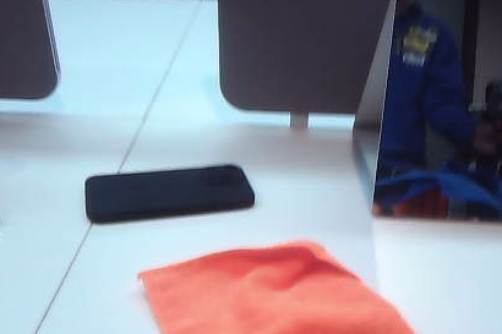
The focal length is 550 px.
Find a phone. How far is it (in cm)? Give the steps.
Location: (167, 193)
Opposite edges: (86, 200), (248, 185)
Size in the image = sqrt((248 - 86)^2 + (200 - 185)^2) = 163 px
Real size: about 15.9 cm
Distance = focal length * real size / size in the image = 550 * 15.9 / 163 = 53.7 cm
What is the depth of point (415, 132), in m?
0.52
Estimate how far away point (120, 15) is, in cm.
115.7
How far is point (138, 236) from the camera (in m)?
0.50
